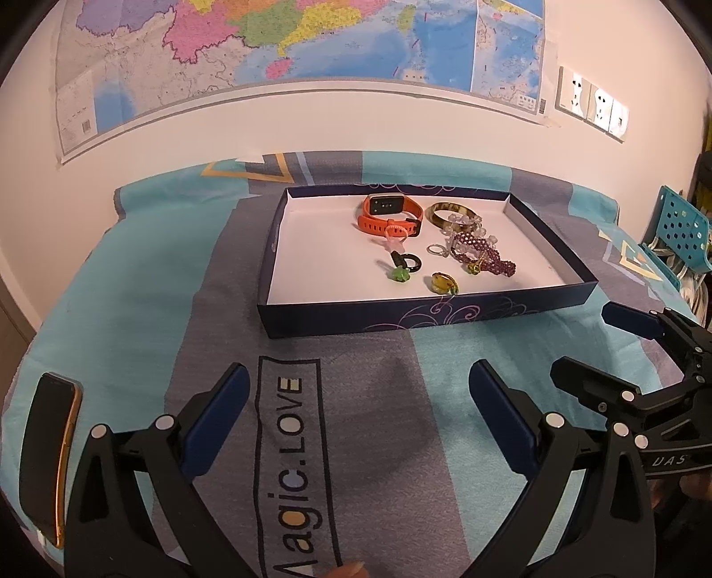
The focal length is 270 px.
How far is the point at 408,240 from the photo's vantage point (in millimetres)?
266

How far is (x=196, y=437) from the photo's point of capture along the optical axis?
6.1cm

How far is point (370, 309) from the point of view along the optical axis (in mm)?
167

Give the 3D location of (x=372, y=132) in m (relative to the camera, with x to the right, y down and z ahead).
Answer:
(0.020, -0.222, 0.349)

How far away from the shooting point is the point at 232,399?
8.8 cm

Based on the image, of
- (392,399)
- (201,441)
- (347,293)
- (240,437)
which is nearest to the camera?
(201,441)

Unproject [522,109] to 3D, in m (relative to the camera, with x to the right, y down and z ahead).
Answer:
(0.268, -0.291, 0.318)

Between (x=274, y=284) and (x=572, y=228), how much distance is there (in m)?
0.428

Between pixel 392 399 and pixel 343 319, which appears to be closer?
pixel 392 399

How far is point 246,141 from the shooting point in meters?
0.335

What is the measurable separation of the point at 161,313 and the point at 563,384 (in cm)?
28.3

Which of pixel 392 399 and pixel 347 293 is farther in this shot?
pixel 347 293

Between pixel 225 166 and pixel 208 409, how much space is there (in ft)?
1.225

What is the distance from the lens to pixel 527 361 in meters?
0.166

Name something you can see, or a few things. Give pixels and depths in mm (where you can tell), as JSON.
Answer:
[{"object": "green flower ring", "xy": [400, 274]}, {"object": "teal perforated basket", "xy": [681, 227]}, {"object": "dark blue shallow box", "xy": [312, 318], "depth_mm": 167}, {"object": "map", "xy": [289, 45]}, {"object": "orange watch", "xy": [387, 214]}, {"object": "yellow ring", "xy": [441, 283]}]

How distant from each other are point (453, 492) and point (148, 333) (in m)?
0.235

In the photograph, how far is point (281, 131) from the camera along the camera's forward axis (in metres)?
0.335

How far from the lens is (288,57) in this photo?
0.856ft
